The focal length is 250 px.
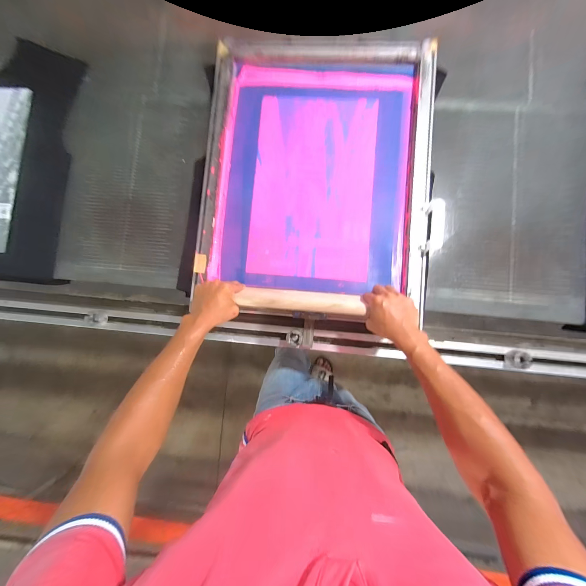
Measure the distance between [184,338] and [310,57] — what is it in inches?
30.56

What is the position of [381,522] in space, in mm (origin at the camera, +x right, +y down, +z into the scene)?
(74, 193, 211)

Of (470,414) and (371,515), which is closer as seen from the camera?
(371,515)

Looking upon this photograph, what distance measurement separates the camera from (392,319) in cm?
48.2

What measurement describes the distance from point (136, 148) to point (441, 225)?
0.843m

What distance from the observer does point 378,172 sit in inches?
25.52

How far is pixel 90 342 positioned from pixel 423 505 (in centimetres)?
212.0

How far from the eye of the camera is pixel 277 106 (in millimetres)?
673

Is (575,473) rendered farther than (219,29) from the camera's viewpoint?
Yes

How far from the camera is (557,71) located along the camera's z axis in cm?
60.6

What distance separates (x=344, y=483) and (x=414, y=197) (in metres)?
0.614

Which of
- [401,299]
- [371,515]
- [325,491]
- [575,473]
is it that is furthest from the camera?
[575,473]

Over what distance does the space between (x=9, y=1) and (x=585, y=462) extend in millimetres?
2787

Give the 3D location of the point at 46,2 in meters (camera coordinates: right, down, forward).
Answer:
(-0.727, -0.859, 0.741)

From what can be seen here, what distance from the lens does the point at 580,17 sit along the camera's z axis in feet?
1.946

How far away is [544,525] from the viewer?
24.7 cm

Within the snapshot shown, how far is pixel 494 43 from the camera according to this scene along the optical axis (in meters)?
0.631

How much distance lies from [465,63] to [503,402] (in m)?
1.445

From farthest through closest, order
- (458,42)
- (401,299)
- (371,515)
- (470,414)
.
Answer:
(458,42)
(401,299)
(470,414)
(371,515)

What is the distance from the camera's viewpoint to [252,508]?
22.2 cm

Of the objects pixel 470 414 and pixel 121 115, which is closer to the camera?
pixel 470 414

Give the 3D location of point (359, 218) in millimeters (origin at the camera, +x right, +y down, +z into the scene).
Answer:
(172, -193, 647)

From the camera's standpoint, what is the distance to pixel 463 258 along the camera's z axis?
627 mm
